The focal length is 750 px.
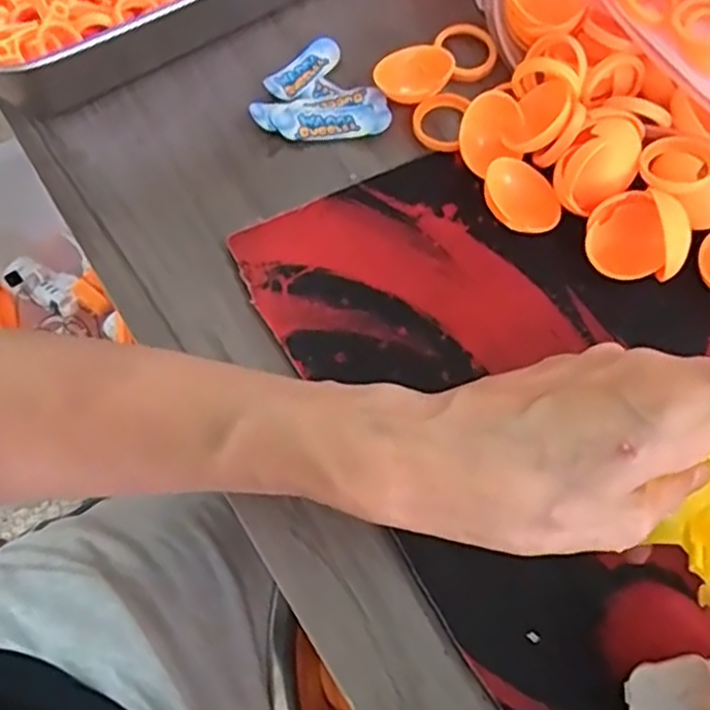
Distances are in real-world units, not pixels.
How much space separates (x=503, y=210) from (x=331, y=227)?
0.277 feet

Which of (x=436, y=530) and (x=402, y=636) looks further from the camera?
(x=402, y=636)

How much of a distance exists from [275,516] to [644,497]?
0.507ft

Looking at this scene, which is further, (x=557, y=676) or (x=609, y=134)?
(x=609, y=134)

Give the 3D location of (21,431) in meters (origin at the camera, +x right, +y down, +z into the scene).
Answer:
(-0.115, 0.027, 0.258)

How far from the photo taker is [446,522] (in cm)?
23.0

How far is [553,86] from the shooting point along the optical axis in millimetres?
386

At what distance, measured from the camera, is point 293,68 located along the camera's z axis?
40.1cm

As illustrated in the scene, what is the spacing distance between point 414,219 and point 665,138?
4.99 inches

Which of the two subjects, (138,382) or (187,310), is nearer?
(138,382)

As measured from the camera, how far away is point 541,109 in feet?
1.273

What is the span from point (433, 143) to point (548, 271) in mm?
91

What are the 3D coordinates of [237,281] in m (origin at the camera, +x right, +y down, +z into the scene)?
(-0.056, -0.035, 0.357)

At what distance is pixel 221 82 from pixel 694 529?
31.5cm

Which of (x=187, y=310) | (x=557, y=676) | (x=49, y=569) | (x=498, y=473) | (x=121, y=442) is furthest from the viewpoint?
(x=49, y=569)

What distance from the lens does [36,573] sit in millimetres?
425

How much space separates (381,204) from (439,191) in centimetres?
3.0

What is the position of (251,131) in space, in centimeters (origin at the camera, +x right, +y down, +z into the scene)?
(-5.4, -11.7, 39.1)

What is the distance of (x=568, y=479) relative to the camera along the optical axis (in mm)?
223

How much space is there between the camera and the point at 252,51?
407 mm

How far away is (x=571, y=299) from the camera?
36.5 cm

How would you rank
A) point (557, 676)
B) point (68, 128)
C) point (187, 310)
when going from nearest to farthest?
point (557, 676) < point (187, 310) < point (68, 128)

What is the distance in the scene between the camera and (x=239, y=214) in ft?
1.218
